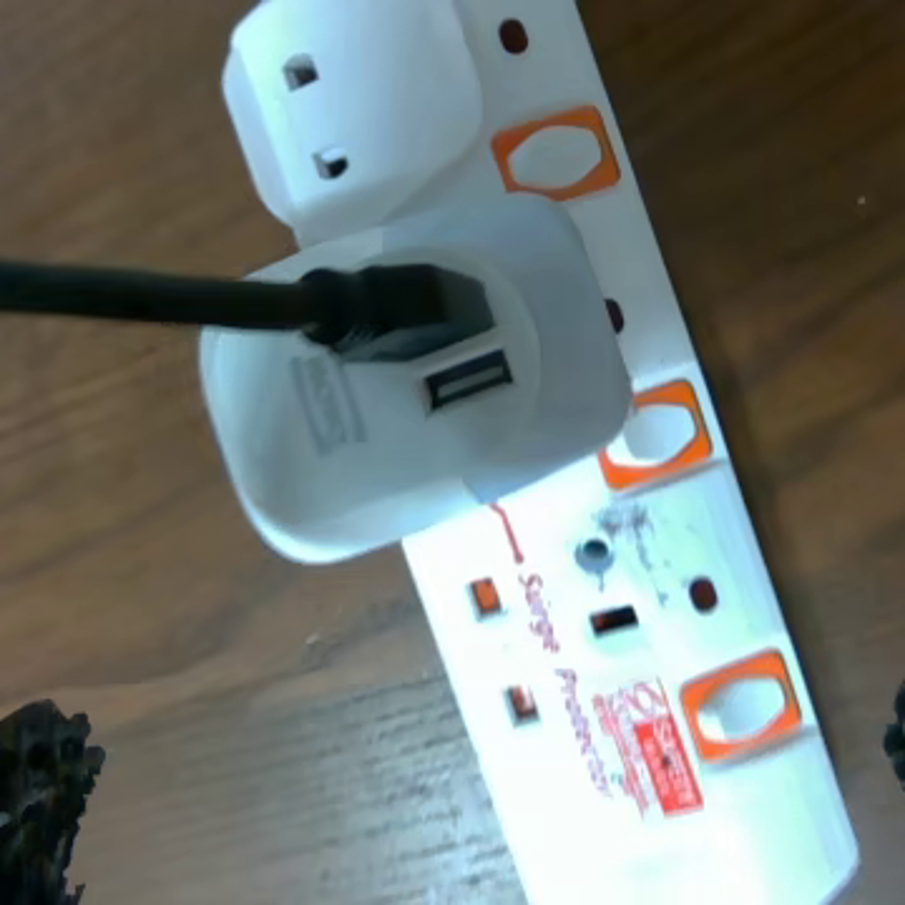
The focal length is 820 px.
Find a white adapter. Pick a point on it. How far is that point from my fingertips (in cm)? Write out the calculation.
Where the fingertips would meet: at (452, 748), depth: about 9.5 cm
White adapter: at (370, 448), depth: about 12.8 cm
Ahead = object depth - fingertip depth = 12.8 - 9.5 = 3.3 cm
Right of the fingertips: about -1.3 cm
Down from the fingertips: about -3.5 cm
Straight-line distance = sqrt(ahead^2 + right^2 + down^2) = sqrt(3.3^2 + (-1.3)^2 + (-3.5)^2) = 5.0 cm
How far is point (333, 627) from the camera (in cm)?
19.8
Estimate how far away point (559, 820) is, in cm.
16.3
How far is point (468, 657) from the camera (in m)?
0.165
